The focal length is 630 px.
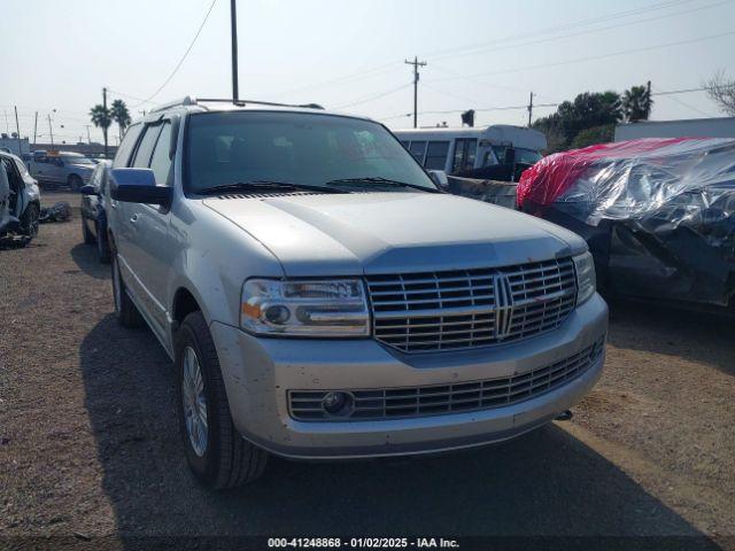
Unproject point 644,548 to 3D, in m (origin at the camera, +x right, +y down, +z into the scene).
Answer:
(1.18, 1.16, 2.68)

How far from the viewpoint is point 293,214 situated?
3039 millimetres

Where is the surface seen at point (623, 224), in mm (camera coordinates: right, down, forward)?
(2467, -493, 6062)

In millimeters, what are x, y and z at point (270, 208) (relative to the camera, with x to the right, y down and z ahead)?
(-489, -339, 3164)

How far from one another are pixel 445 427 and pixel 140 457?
6.01ft

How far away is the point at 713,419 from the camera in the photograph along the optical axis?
13.2 feet

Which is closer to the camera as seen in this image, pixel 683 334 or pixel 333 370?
pixel 333 370

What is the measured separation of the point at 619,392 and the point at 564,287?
6.27 feet

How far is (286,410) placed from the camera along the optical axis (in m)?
2.40

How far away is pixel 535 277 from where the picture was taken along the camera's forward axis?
2.79m

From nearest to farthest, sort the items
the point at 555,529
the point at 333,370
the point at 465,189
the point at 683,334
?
the point at 333,370
the point at 555,529
the point at 683,334
the point at 465,189

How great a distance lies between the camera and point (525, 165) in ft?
45.0

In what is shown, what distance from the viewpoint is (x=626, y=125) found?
24750 mm

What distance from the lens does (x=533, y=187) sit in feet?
23.8

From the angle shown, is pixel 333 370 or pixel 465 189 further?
pixel 465 189

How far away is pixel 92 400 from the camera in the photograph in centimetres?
420

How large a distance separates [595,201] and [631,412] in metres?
2.96

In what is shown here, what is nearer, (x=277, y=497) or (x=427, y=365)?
(x=427, y=365)

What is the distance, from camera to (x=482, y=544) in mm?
2674

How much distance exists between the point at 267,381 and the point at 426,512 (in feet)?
3.57

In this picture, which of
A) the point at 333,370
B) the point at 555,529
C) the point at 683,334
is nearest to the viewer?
the point at 333,370

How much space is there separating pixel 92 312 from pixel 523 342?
526 centimetres

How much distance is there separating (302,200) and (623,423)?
8.00 ft
